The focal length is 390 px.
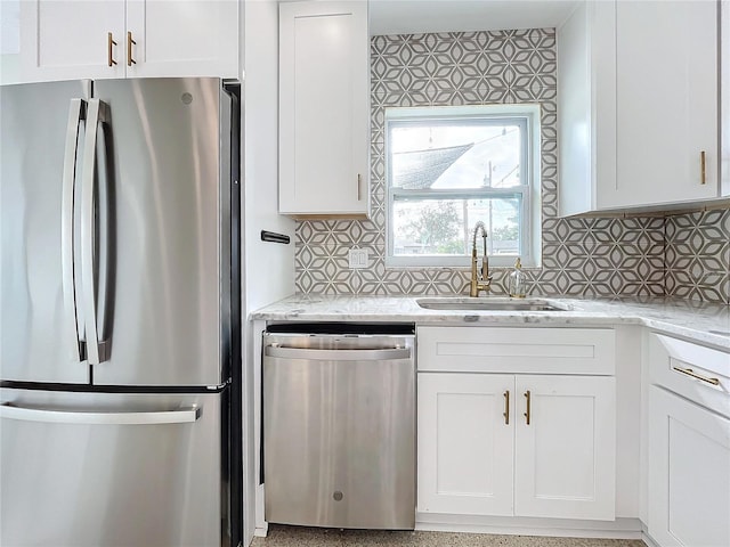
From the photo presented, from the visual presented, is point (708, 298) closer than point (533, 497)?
No

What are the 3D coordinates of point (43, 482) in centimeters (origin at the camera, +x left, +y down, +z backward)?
(114, 74, -137)

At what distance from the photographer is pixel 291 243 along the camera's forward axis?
218cm

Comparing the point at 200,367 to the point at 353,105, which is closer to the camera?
the point at 200,367

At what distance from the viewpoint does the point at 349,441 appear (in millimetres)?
1469

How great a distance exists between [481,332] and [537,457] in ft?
1.73

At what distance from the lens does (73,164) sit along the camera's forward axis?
4.17ft

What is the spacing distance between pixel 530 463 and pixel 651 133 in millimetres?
1412

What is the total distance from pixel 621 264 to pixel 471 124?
1157 mm

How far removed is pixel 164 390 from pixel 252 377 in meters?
0.31

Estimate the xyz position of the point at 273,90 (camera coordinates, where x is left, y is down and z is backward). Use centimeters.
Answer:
(43, -85, -179)

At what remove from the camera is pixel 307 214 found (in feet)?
6.45

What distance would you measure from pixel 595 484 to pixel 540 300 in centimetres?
87

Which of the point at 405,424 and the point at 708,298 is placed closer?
the point at 405,424

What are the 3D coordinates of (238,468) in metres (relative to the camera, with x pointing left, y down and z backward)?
(0.47, 0.73, -1.45)

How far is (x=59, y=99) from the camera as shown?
1309mm

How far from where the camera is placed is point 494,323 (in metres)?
1.50

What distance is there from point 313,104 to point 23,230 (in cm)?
125

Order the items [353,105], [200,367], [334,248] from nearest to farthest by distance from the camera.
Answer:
[200,367]
[353,105]
[334,248]

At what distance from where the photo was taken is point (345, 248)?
2250mm

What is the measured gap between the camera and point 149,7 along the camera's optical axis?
150 cm

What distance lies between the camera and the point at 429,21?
6.80 ft

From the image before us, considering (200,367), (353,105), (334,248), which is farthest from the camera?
(334,248)
